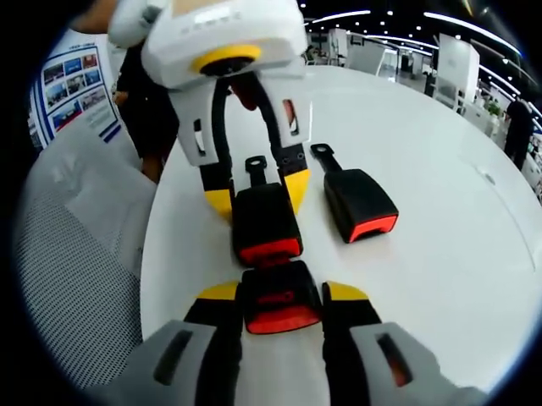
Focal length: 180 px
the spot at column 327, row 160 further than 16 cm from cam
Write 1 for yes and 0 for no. 1
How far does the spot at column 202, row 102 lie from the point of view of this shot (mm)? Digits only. 95
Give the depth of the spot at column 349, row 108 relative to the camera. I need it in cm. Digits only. 35.2
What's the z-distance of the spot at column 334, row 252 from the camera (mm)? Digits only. 143
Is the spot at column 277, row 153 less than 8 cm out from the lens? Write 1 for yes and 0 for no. 0
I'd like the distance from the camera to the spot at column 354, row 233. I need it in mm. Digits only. 131
